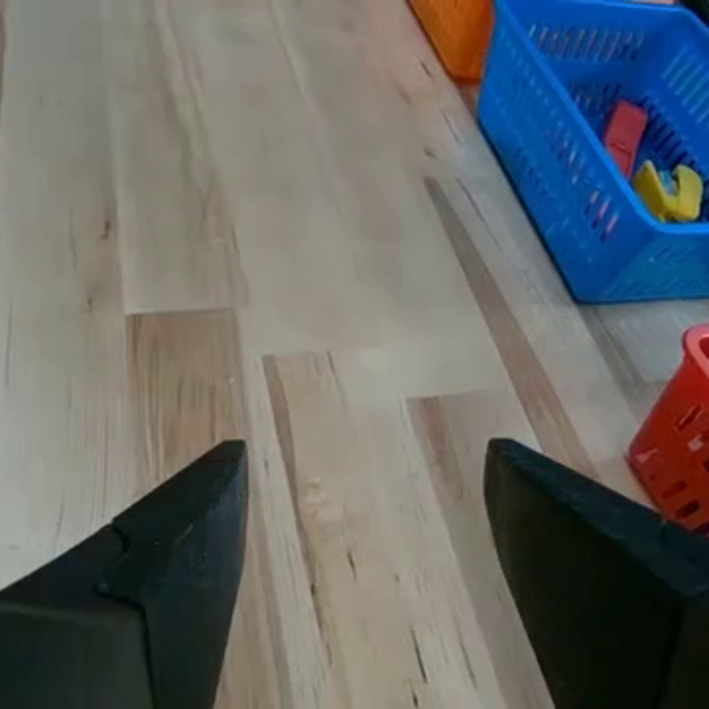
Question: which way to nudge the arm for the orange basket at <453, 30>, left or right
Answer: right

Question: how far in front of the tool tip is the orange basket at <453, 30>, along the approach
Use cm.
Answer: 27.2

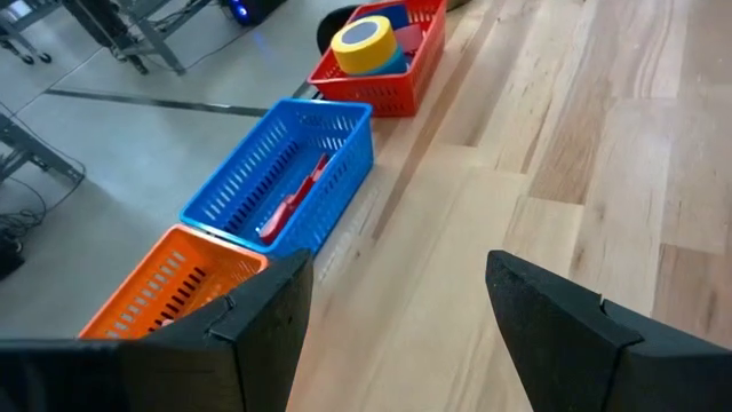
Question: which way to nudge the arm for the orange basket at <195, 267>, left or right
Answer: left

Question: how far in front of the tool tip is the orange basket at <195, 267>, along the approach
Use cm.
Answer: 17.9

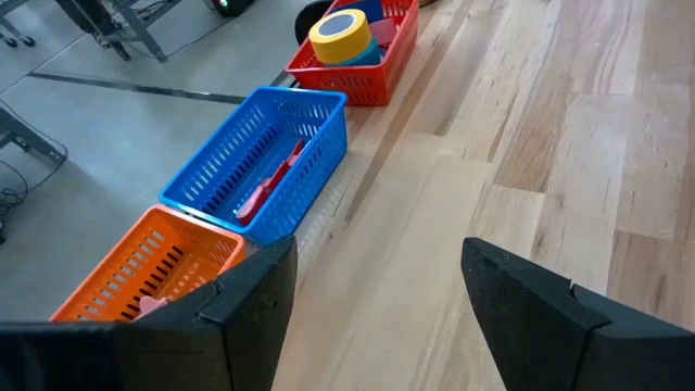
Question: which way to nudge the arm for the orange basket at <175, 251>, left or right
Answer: left

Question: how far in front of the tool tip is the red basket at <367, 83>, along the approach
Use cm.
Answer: 27.1

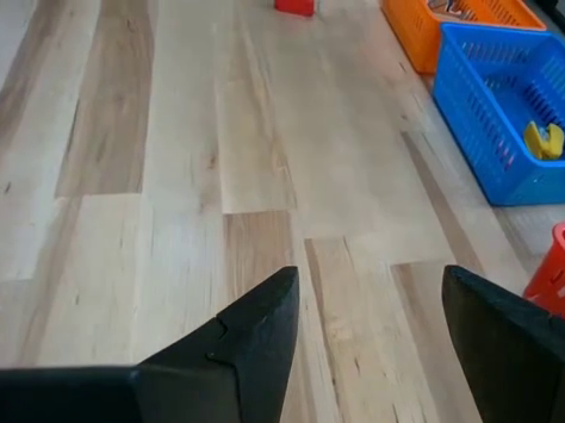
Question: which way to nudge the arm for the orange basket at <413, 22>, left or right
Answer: right

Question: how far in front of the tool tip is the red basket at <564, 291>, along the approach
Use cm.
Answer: 6.9

